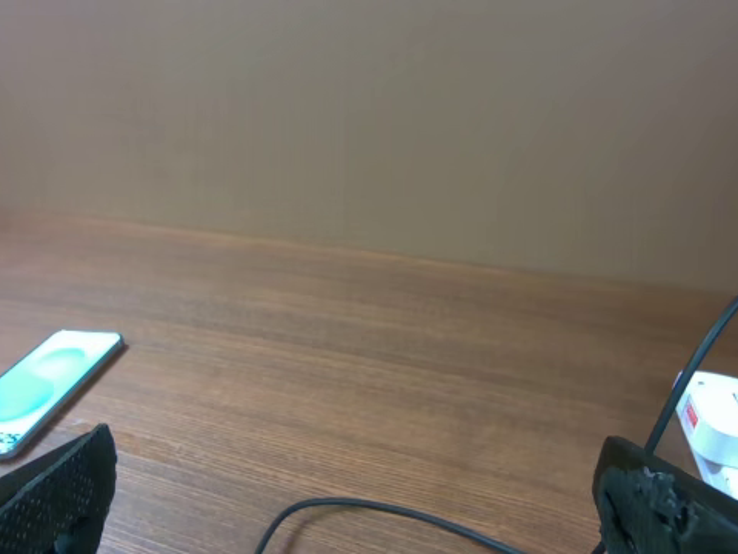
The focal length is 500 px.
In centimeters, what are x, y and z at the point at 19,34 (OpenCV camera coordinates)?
(-46.6, -32.2, 64.4)

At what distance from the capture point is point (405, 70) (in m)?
0.546

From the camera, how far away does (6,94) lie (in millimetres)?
690

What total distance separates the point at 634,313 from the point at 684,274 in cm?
10.4

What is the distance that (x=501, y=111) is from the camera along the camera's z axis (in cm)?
53.9

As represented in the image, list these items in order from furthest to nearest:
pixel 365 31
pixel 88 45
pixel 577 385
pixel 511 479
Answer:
pixel 88 45 > pixel 365 31 > pixel 577 385 > pixel 511 479

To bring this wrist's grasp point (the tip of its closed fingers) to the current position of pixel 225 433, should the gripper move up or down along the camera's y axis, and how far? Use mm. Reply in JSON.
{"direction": "down", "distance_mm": 76}

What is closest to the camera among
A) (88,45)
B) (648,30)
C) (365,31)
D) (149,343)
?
(149,343)

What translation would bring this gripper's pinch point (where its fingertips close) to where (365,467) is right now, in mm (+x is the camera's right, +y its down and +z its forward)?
(0, 90, 231)

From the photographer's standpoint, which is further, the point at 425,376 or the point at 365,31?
the point at 365,31

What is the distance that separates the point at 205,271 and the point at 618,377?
444 mm

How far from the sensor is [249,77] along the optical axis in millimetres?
593

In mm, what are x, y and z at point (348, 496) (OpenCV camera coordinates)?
(-13, 134, 304)

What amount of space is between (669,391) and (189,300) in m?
0.450

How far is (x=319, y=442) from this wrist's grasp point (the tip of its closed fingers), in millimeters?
264

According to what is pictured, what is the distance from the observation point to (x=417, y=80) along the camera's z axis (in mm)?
547

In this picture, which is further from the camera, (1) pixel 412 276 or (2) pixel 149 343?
(1) pixel 412 276

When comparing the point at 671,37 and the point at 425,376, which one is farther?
the point at 671,37

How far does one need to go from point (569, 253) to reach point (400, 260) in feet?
0.652

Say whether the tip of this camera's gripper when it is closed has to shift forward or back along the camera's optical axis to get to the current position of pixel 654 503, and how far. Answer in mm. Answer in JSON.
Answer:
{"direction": "back", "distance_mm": 17}

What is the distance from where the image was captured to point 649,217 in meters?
0.548

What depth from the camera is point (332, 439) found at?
34.8 cm

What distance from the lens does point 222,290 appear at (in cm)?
54.2

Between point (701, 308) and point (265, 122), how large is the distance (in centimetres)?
53.5

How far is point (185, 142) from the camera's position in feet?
2.143

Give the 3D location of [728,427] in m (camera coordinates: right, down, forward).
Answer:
(0.212, 0.088, 0.297)

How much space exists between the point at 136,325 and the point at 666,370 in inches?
18.96
